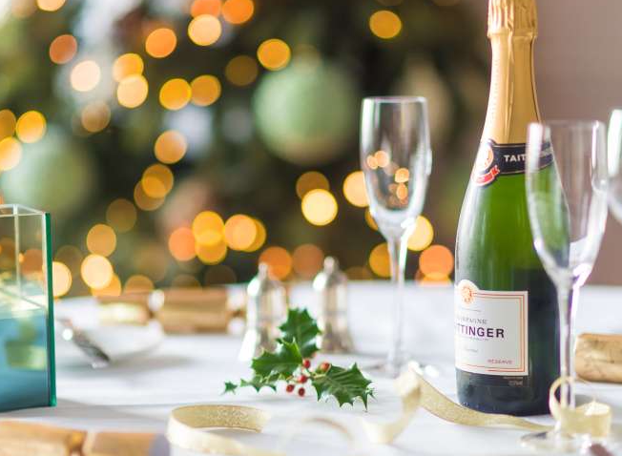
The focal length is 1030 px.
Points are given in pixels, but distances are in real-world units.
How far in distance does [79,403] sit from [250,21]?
142 centimetres

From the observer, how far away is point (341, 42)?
2.23 metres

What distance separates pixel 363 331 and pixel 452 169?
4.02 feet

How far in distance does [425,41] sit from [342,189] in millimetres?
375

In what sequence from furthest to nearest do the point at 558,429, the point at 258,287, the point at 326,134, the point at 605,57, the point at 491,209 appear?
1. the point at 605,57
2. the point at 326,134
3. the point at 258,287
4. the point at 491,209
5. the point at 558,429

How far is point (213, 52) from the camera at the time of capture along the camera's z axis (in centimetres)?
226

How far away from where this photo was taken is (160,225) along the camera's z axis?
235 cm

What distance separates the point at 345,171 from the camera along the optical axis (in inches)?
91.2

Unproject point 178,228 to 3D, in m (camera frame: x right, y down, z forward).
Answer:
(-0.30, 0.00, 2.34)

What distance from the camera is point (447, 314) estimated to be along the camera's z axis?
135cm

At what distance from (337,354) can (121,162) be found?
1314 millimetres

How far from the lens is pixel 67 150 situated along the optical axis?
2.24 meters

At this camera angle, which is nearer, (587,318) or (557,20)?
(587,318)

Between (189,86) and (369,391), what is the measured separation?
148 centimetres

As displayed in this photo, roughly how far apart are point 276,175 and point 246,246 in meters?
0.19

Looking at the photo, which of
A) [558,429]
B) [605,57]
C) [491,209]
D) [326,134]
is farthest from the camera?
[605,57]

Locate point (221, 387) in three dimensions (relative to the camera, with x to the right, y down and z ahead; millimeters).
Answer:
(-88, 157, 1012)

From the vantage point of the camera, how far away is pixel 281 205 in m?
2.31

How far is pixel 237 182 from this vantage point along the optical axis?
226 centimetres

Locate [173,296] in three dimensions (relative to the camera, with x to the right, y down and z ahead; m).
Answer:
(-0.17, 0.09, 1.29)

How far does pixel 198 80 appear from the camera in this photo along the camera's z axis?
2.28m

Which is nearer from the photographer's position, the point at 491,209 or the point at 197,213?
the point at 491,209

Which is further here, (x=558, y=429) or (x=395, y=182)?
(x=395, y=182)
